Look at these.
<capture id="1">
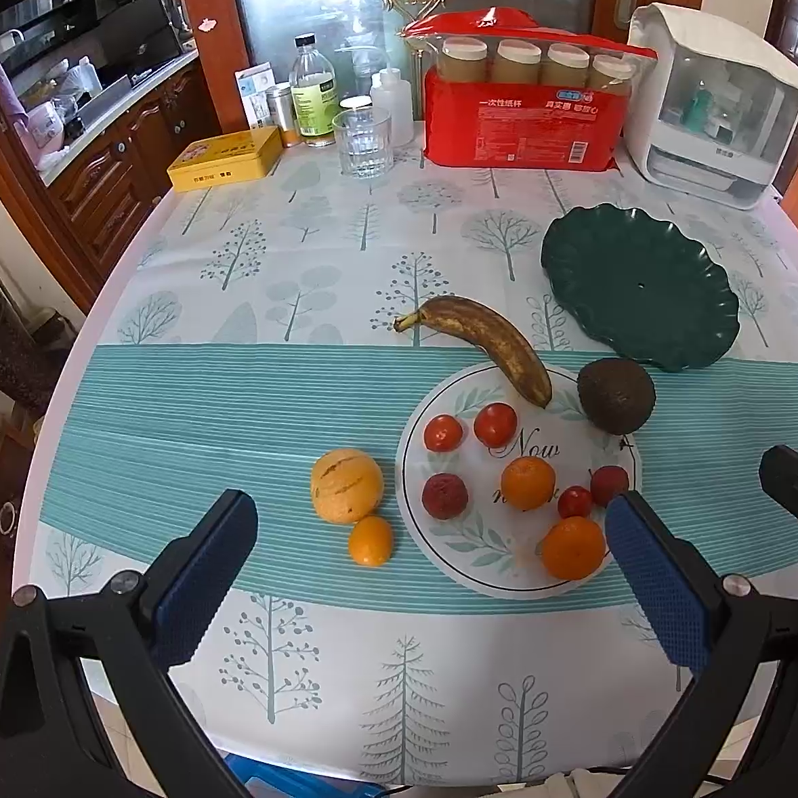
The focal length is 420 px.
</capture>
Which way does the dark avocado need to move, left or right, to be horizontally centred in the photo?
left
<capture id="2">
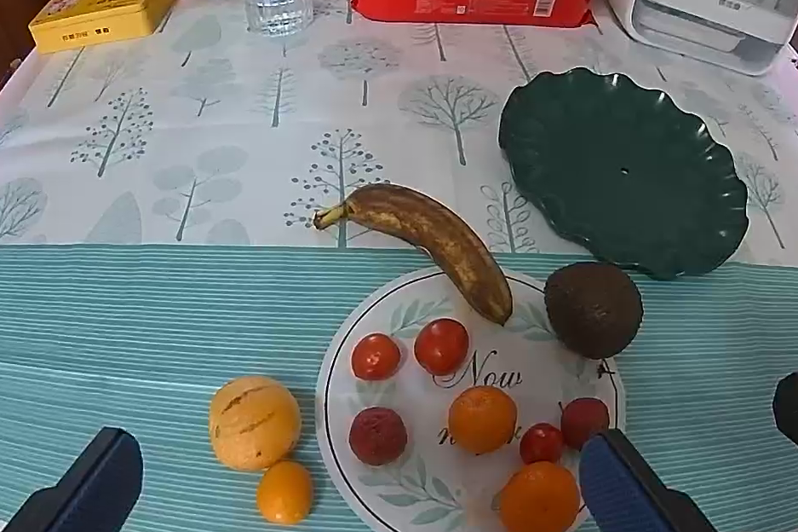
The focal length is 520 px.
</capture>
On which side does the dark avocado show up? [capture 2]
right
